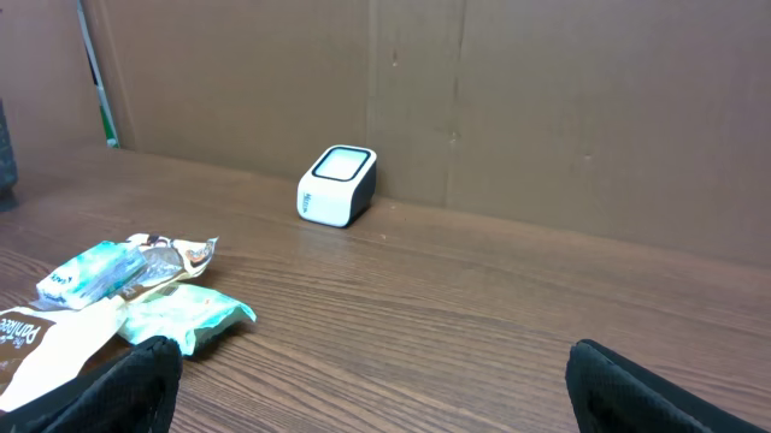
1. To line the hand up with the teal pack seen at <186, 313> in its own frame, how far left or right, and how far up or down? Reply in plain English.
The sideways and vertical offset from the gripper's axis to the teal pack seen at <186, 313> is 175 millimetres to the left and 151 millimetres down.
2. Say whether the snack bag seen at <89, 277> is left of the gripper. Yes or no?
Yes.
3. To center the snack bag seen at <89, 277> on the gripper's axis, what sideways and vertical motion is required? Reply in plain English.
The alignment correction needed for the snack bag seen at <89, 277> in gripper coordinates is 263 millimetres to the left and 123 millimetres down.
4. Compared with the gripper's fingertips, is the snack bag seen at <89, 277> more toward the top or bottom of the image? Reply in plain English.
The snack bag seen at <89, 277> is closer to the top edge than the gripper's fingertips.
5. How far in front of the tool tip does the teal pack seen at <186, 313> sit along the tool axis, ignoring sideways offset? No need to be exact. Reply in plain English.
Along where the gripper points, the separation between its tips and the teal pack seen at <186, 313> is 204 millimetres.
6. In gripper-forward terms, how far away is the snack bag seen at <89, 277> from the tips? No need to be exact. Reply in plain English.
Measured along the approach axis, the fingertips are short of the snack bag seen at <89, 277> by 218 millimetres.
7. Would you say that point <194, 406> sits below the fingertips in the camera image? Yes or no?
Yes.
